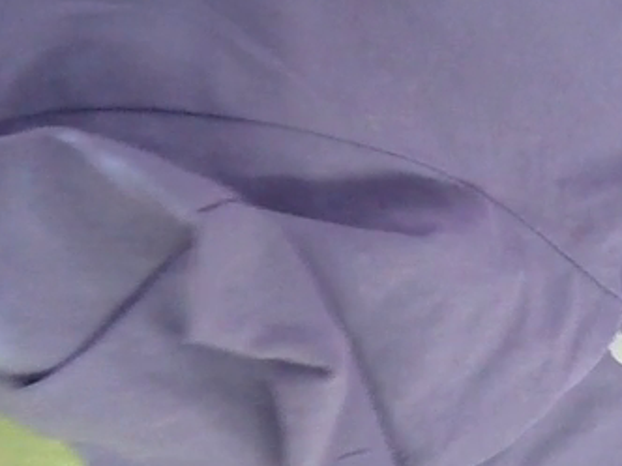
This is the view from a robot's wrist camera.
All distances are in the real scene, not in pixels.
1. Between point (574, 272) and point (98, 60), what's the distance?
Straight line: 5.7 inches.
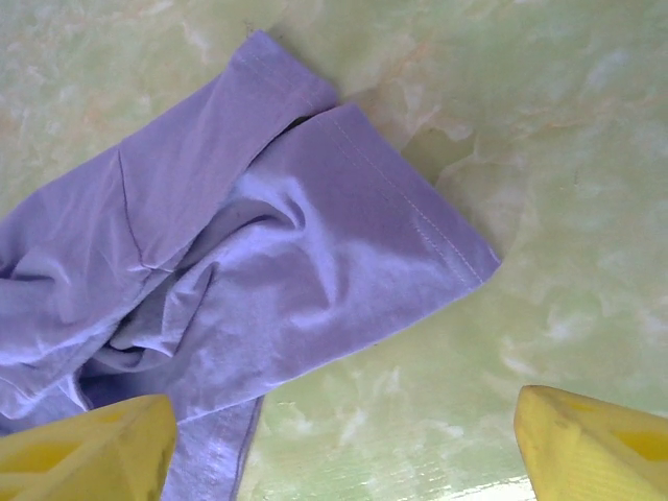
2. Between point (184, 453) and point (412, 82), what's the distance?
Straight line: 10.1 inches.
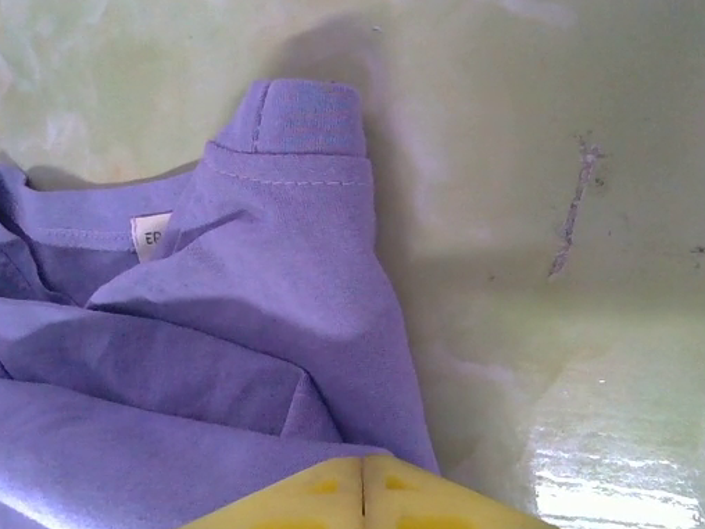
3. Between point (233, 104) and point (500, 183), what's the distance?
Straight line: 2.9 inches.
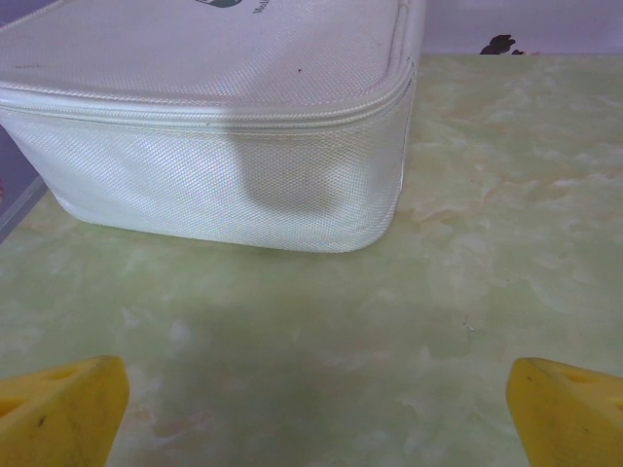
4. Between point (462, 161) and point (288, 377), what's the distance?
Straight line: 7.3 inches.
